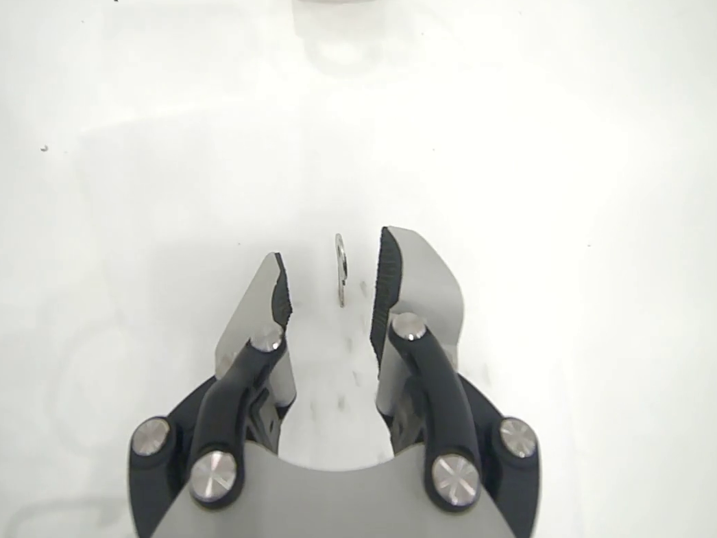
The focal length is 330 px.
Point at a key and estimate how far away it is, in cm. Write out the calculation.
Position in the image: (341, 268)
Endpoints: (339, 233), (344, 305)
Apparent span = sqrt((344 - 339)**2 + (305 - 233)**2) = 72 px
Physical span ~ 3.4 cm
Distance = focal length * physical span / apparent span = 330 * 3.4 / 72 = 15.6 cm
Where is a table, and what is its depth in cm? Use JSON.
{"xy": [88, 114], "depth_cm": 14.4}
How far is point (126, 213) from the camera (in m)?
0.145
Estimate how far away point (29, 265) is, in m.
0.141
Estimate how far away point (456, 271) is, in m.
0.161
